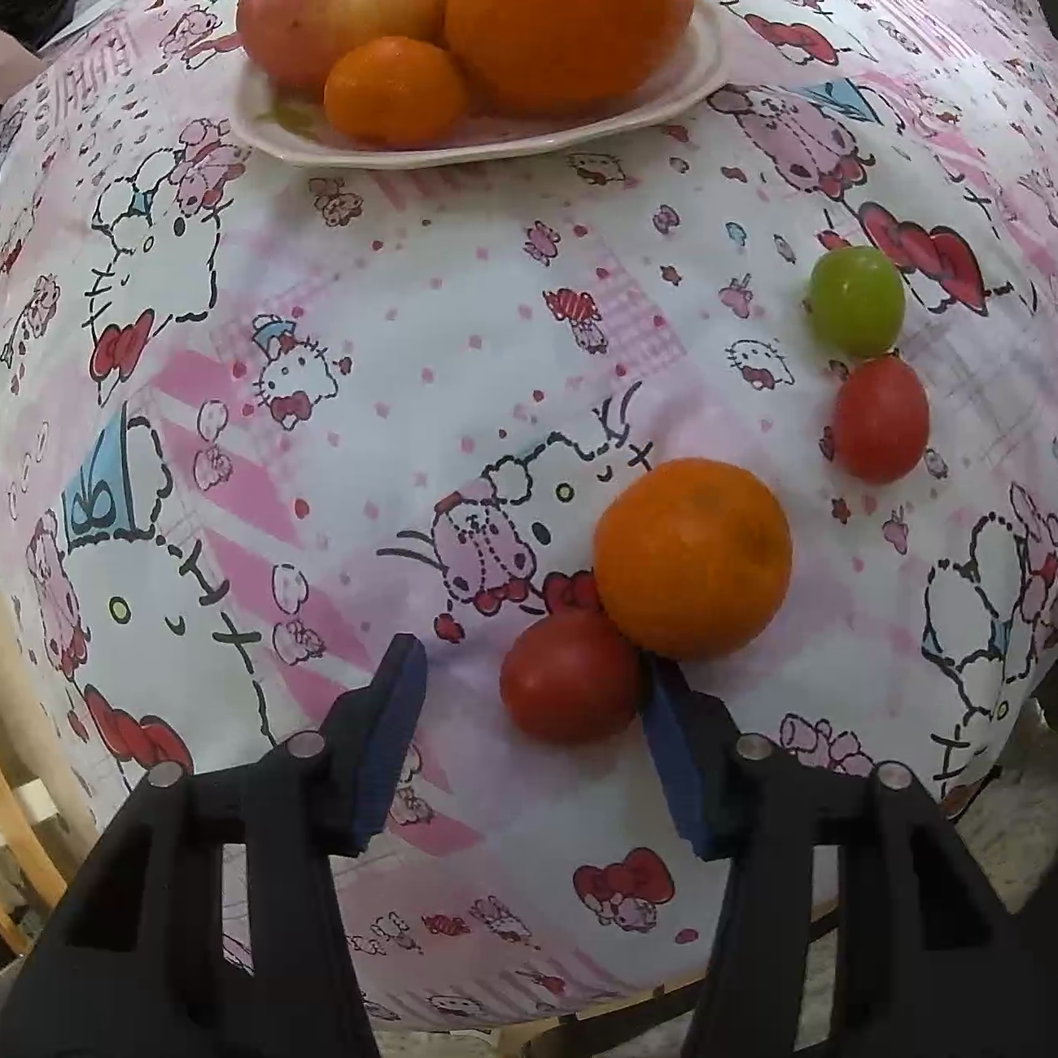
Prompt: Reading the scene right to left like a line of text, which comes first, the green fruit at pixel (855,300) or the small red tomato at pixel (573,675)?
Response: the green fruit

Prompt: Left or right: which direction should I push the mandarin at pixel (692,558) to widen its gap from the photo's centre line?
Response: right

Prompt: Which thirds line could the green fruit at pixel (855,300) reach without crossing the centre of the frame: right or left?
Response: right

